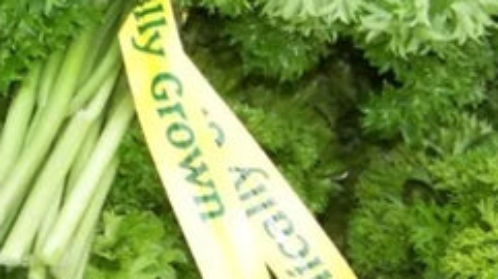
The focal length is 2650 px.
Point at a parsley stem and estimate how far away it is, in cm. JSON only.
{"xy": [50, 182], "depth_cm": 68.5}
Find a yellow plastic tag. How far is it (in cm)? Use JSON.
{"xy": [224, 178], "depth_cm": 70.0}
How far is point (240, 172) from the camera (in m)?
0.703
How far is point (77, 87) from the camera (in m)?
0.696
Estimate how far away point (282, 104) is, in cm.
73.0
